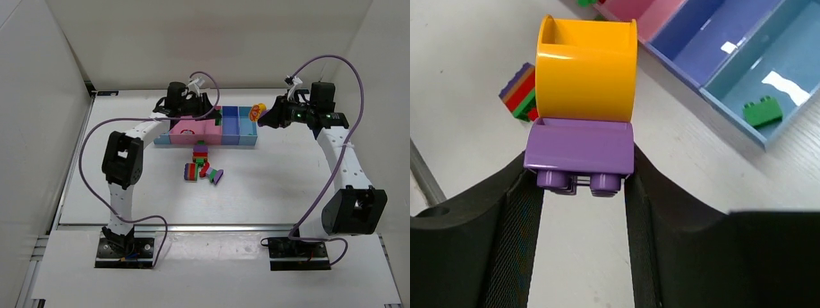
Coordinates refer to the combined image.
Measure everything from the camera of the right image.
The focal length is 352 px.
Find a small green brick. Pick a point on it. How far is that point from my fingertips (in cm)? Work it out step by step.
Where the fingertips would meet: pixel (585, 147), depth ≈ 14.9 cm
Small green brick: pixel (761, 111), depth ≈ 33.4 cm
Forward = object depth - fingertip depth = 33.4 - 14.9 = 18.5 cm
Right of the fingertips ≈ 16.1 cm
Down from the fingertips ≈ -1.3 cm
Distance = sqrt(forward^2 + right^2 + down^2) = sqrt(18.5^2 + 16.1^2 + (-1.3)^2) = 24.6 cm
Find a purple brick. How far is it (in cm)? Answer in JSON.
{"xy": [579, 148], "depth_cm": 10.4}
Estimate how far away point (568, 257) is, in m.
0.425
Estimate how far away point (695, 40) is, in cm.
41.3
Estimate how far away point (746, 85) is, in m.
0.376
